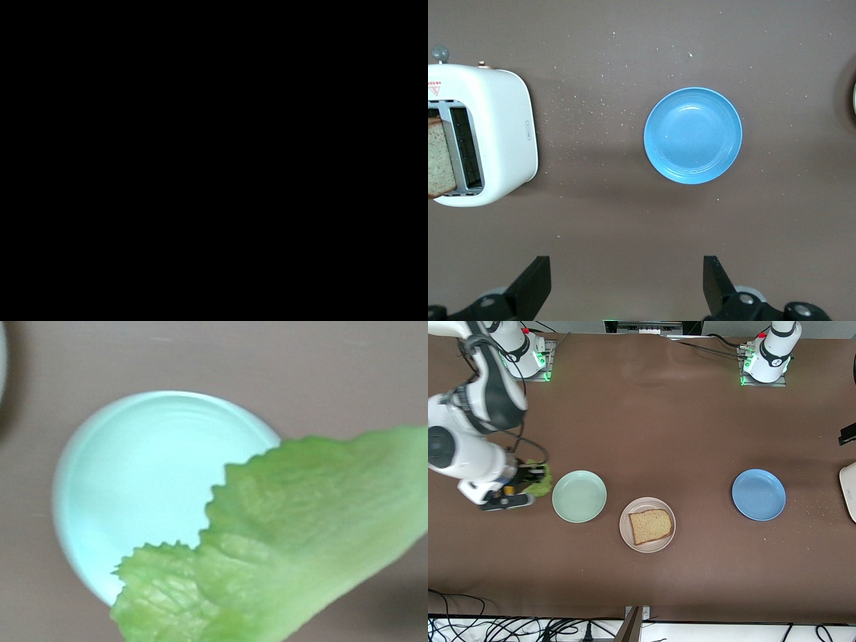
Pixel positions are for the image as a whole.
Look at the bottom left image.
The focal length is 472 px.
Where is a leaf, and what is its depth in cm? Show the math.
Location: (320, 529)
Opposite edges: (230, 464), (355, 585)
Size in the image = √((355 - 230)² + (585 - 464)²) = 174 px
Real size ≈ 5.7 cm
Distance from the camera = focal length · real size / size in the image = 472 · 5.7 / 174 = 15.5 cm
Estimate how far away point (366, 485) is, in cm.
15.0
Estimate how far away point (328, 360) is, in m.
0.354
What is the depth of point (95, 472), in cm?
38.6
